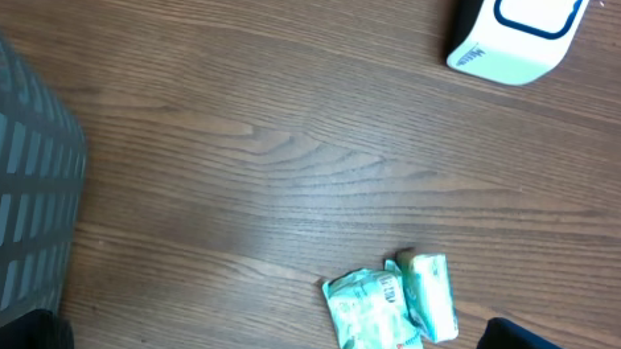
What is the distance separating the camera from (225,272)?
39.3 centimetres

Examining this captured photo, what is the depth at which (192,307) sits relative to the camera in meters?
0.385

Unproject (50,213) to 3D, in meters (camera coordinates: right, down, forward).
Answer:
(-0.174, 0.026, 0.271)

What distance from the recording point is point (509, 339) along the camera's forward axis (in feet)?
0.286

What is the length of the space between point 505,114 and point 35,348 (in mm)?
464

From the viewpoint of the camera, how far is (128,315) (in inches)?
14.72

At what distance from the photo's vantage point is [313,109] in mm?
419

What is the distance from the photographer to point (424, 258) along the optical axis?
0.392m

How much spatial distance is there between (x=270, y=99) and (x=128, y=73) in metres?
0.134

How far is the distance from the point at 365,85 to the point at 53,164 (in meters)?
0.288

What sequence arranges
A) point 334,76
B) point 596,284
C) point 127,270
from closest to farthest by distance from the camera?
point 127,270, point 334,76, point 596,284

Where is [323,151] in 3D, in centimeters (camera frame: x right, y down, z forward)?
(1.1, -2.2, 41.8)

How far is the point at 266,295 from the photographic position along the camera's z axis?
399 mm

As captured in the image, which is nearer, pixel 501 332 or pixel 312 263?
pixel 501 332

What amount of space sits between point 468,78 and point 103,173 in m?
0.369

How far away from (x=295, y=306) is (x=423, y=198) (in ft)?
0.536

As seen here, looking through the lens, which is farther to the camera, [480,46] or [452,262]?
[452,262]

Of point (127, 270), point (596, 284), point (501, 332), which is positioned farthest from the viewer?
point (596, 284)

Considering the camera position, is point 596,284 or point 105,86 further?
point 596,284

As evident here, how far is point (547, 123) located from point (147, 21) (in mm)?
414

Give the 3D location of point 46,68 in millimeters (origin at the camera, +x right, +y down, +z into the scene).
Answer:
(-242, -98, 373)

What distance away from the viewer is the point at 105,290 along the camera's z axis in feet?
1.218

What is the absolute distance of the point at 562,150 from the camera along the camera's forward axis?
0.468m
